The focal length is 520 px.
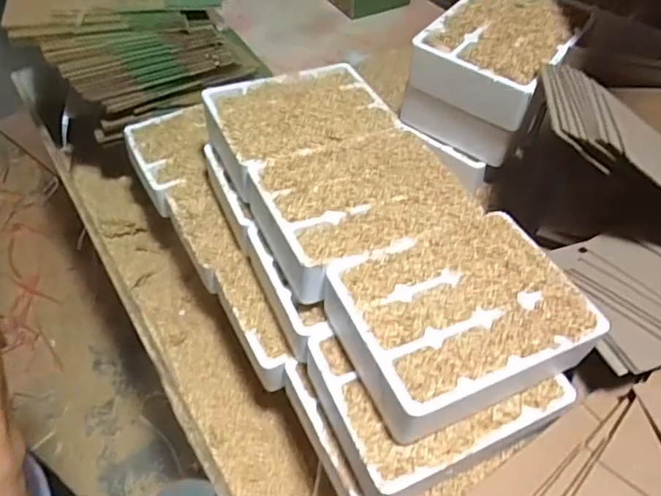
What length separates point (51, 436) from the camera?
53.16 inches

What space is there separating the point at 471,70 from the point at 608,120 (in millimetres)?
191

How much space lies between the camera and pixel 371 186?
0.64 metres

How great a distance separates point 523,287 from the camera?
1.813 feet

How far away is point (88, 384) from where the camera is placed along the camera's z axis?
1460mm

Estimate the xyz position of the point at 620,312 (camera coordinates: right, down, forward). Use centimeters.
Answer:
(32.9, 7.3, 59.1)

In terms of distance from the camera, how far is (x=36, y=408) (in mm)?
1397

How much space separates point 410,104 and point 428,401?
50.7 centimetres

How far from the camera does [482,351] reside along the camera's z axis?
1.645 ft

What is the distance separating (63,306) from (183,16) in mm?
1079

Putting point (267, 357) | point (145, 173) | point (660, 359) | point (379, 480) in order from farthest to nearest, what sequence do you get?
point (145, 173)
point (267, 357)
point (660, 359)
point (379, 480)

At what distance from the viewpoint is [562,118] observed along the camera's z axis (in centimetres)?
57.9

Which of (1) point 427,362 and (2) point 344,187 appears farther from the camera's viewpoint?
(2) point 344,187

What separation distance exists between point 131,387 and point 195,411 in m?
0.79

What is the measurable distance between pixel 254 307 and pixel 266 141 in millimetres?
219

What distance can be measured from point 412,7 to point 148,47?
79.1cm

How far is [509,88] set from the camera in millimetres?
675

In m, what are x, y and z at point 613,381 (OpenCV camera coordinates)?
(0.316, 0.149, 0.581)

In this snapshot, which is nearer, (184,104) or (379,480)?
(379,480)

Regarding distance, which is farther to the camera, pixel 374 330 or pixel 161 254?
pixel 161 254

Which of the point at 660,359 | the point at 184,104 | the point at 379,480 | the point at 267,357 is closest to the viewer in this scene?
the point at 379,480

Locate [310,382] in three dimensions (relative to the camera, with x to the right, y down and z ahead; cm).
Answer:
(-2.4, 16.0, 62.3)

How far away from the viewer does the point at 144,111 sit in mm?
953
